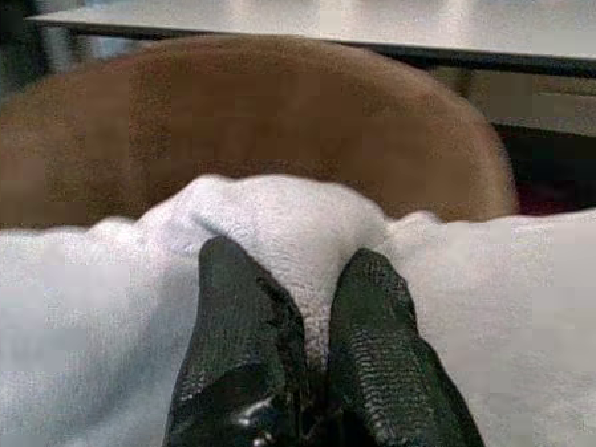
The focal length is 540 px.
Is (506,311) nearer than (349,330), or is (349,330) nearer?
(349,330)

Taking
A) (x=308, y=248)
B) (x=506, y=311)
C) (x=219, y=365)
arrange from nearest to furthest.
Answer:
(x=219, y=365) < (x=308, y=248) < (x=506, y=311)

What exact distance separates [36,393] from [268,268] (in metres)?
0.041

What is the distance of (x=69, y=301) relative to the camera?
89 mm

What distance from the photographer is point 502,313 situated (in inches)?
4.13

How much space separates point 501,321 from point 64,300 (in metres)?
0.079

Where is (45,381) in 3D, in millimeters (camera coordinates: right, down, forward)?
(-40, 25, 82)

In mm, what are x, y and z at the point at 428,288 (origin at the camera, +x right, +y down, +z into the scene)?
(27, 13, 113)

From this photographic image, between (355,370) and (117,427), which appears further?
(117,427)

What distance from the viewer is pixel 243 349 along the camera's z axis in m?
0.063

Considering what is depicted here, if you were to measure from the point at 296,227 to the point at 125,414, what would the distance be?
0.140 ft

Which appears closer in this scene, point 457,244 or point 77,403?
point 77,403

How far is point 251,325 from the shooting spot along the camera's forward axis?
0.217ft

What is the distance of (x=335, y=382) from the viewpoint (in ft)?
0.214

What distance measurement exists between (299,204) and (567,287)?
5.7 cm

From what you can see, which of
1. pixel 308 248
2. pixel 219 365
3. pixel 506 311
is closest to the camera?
pixel 219 365

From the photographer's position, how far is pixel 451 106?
67.6cm

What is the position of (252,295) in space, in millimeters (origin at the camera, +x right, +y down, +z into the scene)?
(-6, 9, 71)

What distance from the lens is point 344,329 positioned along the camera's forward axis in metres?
0.069

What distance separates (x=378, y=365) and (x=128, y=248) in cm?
5.5

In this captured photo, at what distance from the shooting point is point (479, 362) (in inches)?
4.00

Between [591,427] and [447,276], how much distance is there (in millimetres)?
35

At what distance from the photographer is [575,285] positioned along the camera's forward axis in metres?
0.108
